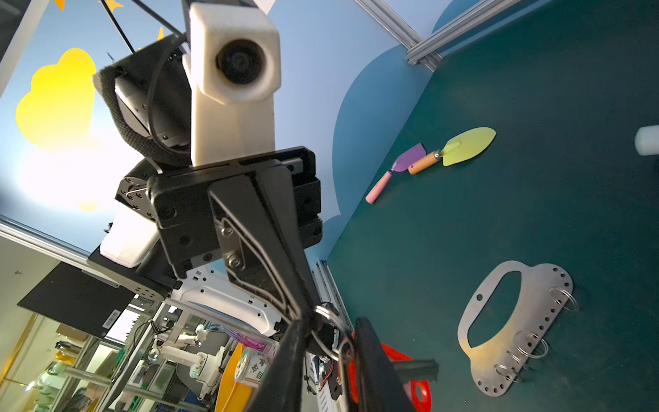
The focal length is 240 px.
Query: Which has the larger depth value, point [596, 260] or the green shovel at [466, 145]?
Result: green shovel at [466, 145]
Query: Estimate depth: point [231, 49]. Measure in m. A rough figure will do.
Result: 0.10
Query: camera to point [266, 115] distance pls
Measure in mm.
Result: 137
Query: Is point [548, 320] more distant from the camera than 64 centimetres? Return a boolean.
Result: False
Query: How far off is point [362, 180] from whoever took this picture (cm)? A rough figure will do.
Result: 82
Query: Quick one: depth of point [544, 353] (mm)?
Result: 248
